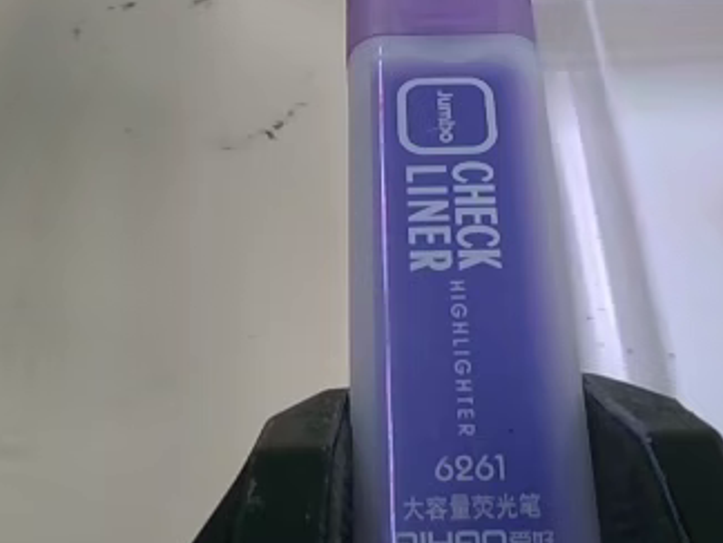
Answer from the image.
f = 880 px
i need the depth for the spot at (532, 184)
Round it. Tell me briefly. Roughly 0.10 meters.
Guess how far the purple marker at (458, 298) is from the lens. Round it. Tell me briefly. Somewhere near 0.09 meters.
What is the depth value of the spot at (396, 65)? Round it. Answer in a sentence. I'd say 0.11 meters.
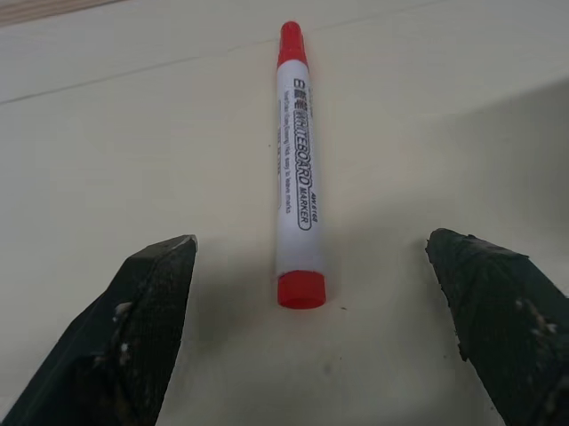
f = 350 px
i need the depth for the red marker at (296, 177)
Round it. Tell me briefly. Roughly 0.12 meters.
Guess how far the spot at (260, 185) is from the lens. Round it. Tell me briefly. Somewhere near 0.14 meters.
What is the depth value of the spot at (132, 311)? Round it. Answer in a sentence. I'd say 0.06 meters.
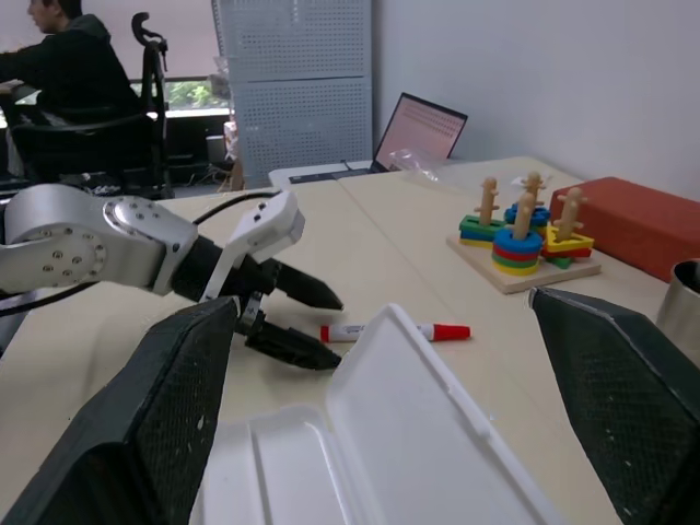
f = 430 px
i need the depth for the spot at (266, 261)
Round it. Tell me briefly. Roughly 0.36 meters.
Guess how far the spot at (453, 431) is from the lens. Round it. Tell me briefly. Somewhere near 0.21 meters.
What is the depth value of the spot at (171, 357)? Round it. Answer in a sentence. I'd say 0.07 meters.
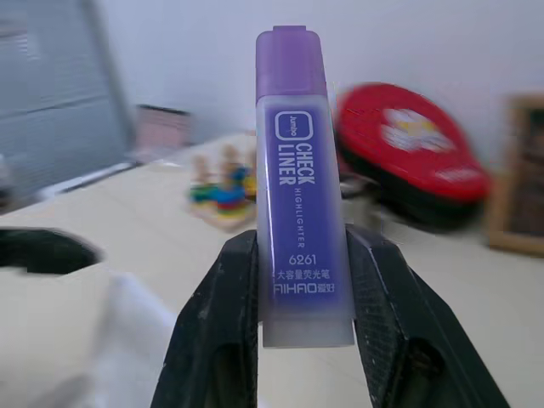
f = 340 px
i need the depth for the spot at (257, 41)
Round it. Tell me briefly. Roughly 0.12 meters.
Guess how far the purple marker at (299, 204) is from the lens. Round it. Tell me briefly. Somewhere near 0.09 meters.
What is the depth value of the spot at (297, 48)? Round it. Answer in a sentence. I'd say 0.12 meters.
